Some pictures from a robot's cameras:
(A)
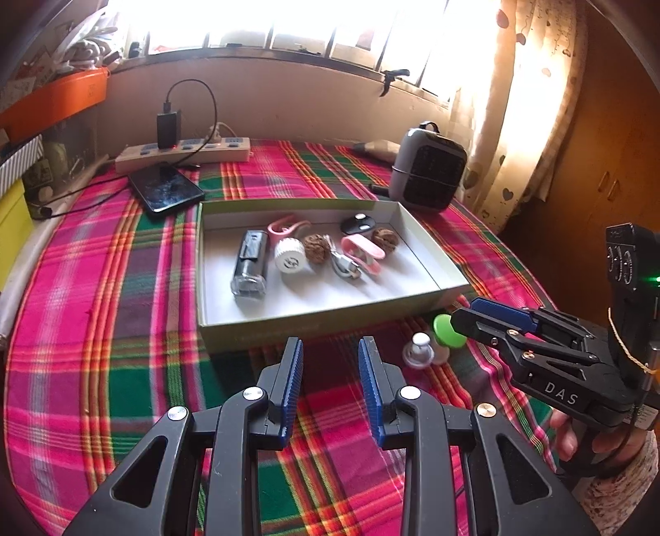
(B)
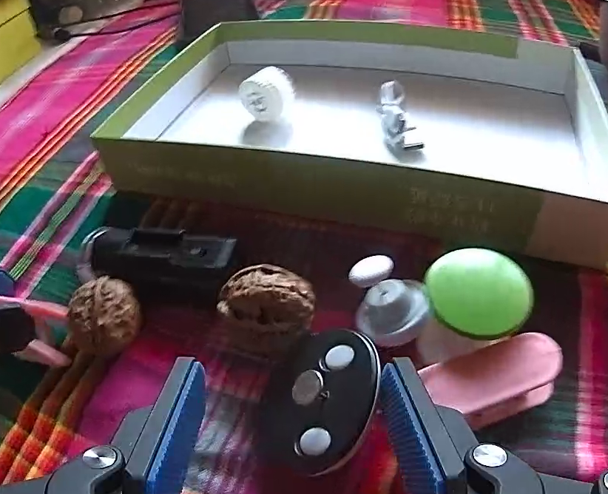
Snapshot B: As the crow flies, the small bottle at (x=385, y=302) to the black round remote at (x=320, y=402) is 4 cm.
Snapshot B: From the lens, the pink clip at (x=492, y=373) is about 12 cm away.
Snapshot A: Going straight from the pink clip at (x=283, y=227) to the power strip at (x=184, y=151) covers 26 cm.
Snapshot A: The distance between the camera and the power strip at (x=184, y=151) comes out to 33 cm.
